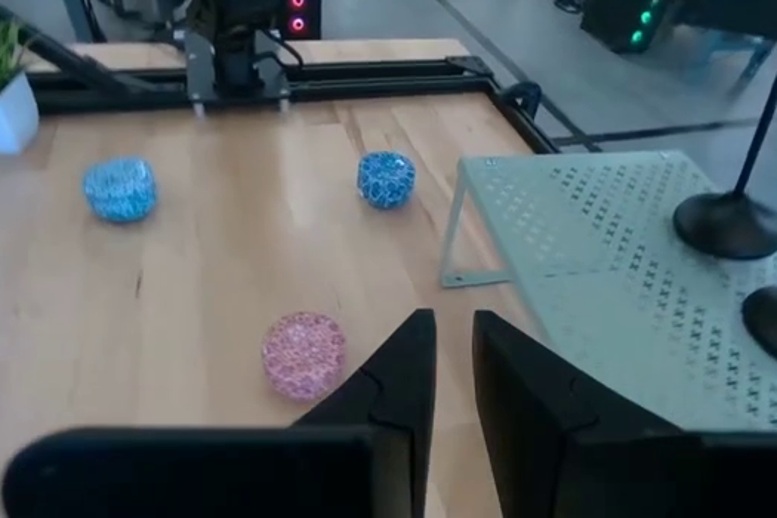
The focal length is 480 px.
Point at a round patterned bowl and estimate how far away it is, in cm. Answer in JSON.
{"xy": [302, 350], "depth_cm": 35.2}
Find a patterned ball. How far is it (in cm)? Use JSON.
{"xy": [384, 172], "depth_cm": 51.1}
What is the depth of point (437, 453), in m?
0.35
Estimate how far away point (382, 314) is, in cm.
43.2
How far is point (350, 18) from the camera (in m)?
3.01
